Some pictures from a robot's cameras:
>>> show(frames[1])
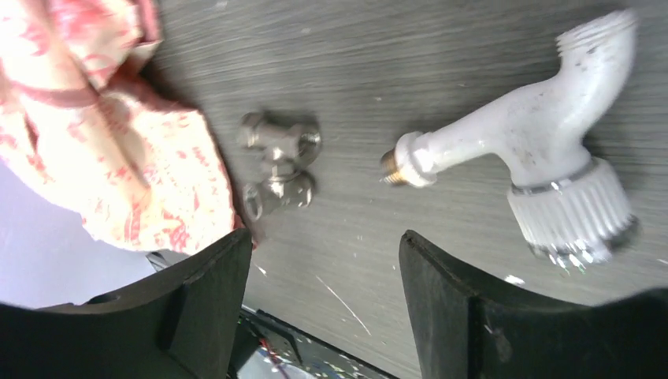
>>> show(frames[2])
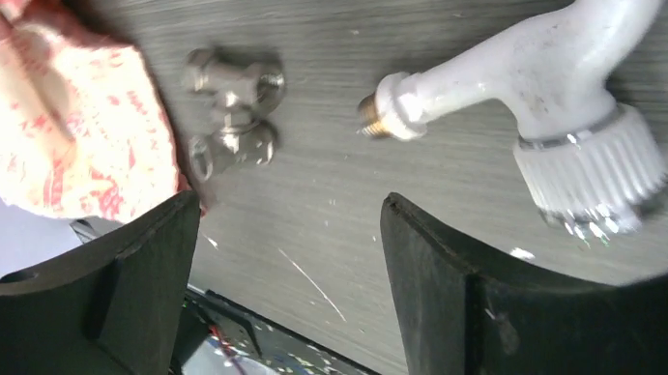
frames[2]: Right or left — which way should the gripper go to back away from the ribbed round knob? left
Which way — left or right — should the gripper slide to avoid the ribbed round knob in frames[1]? left
